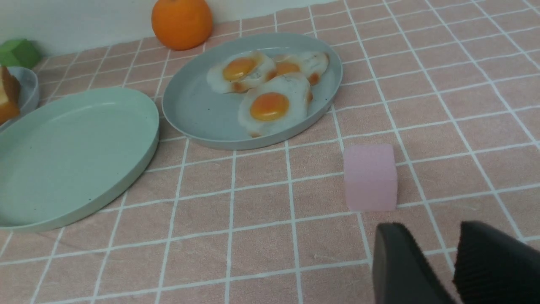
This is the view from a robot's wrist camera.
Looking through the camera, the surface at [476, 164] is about 29 cm away.
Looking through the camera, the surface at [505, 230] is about 25 cm away.
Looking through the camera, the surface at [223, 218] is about 30 cm away.
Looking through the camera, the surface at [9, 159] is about 40 cm away.
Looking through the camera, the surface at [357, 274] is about 25 cm away.
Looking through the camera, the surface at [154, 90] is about 46 cm away.
